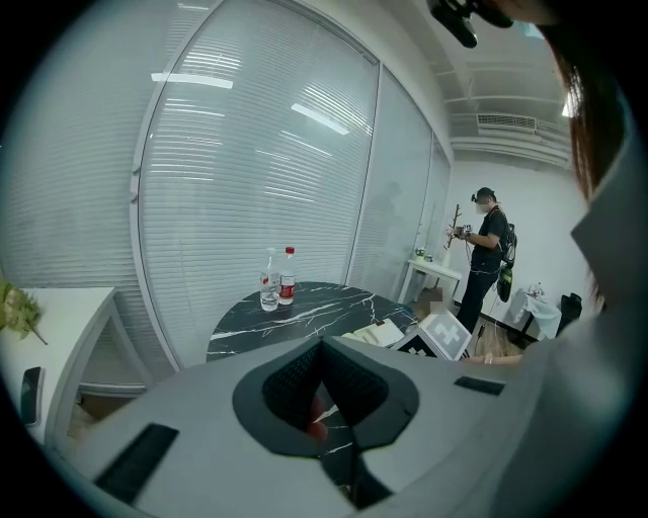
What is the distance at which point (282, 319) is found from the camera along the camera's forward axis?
496 mm

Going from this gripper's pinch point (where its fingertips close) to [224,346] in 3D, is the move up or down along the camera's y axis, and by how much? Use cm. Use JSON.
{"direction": "down", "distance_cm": 17.6}

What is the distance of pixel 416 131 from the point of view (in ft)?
3.498

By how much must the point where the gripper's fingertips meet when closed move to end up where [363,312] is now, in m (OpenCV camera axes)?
(0.162, 0.170, 0.511)

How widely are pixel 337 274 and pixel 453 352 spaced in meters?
0.895

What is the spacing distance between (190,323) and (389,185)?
4.852 feet

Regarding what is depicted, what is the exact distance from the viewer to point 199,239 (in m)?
0.496

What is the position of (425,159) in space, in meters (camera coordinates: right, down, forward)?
(1.096, -1.087, 1.293)

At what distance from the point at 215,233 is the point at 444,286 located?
330.6 cm

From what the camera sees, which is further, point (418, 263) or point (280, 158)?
point (418, 263)

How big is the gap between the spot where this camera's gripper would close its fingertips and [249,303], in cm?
53.3

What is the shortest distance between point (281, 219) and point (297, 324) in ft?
1.503

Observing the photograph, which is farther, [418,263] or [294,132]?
[418,263]

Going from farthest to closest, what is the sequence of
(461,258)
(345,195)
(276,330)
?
(461,258)
(345,195)
(276,330)

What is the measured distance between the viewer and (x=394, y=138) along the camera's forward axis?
915 mm

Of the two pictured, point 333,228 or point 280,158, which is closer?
point 280,158

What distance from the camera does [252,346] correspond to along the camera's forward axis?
0.356m

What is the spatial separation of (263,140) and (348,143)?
18.74 inches

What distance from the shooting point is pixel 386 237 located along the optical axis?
3.952ft

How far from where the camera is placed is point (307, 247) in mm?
806

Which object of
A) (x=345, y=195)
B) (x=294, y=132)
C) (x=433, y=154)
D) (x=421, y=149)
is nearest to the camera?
(x=294, y=132)

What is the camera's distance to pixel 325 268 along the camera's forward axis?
0.934m

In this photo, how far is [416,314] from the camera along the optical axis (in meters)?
1.920

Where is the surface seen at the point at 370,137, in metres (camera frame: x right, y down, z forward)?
(0.292, -0.782, 0.796)

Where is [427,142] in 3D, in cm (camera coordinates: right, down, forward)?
(114.2, -130.1, 124.1)

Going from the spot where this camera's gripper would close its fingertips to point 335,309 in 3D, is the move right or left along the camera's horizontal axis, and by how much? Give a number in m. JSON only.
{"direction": "right", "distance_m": 0.040}

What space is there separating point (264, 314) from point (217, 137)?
0.679 metres
